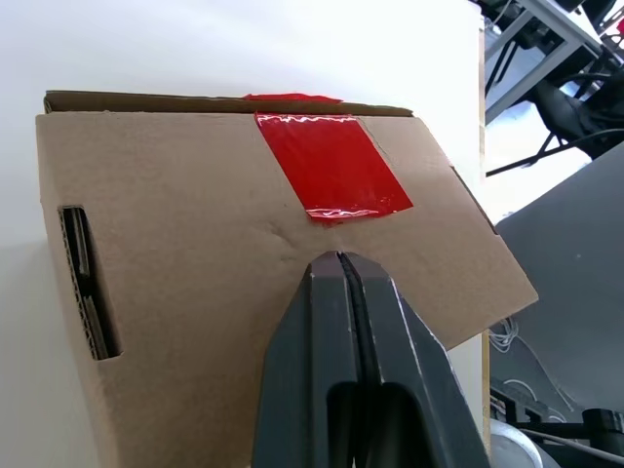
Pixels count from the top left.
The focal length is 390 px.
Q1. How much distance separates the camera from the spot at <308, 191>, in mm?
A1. The spot at <308, 191> sits about 117 millimetres away.

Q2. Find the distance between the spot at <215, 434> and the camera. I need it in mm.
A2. The spot at <215, 434> sits about 75 millimetres away.

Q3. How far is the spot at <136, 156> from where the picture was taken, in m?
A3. Depth: 0.099 metres.

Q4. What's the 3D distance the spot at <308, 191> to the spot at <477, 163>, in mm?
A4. My estimate is 223 millimetres.

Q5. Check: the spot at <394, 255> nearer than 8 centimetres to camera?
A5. No

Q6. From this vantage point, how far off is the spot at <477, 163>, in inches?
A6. I'd estimate 11.6 inches.

